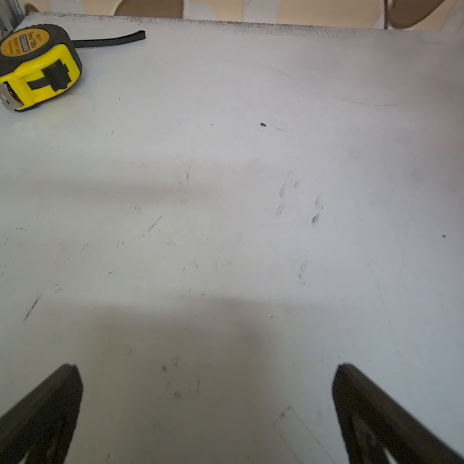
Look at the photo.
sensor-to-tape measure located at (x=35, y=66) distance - 208 millimetres
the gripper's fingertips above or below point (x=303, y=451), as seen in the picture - Above
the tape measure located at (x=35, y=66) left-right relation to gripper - Left
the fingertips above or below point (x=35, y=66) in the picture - Below
